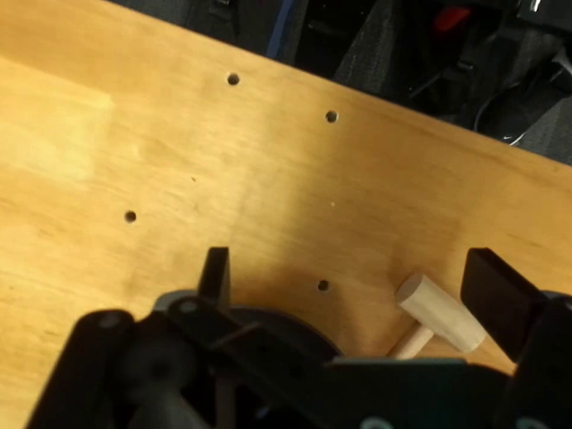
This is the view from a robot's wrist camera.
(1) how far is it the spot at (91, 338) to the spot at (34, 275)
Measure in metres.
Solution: 0.279 m
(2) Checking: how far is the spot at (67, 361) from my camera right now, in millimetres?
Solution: 91 mm
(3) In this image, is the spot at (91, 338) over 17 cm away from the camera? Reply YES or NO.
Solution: NO
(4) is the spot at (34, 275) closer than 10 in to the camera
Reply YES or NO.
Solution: NO
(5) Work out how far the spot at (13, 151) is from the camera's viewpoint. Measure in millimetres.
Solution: 330 mm
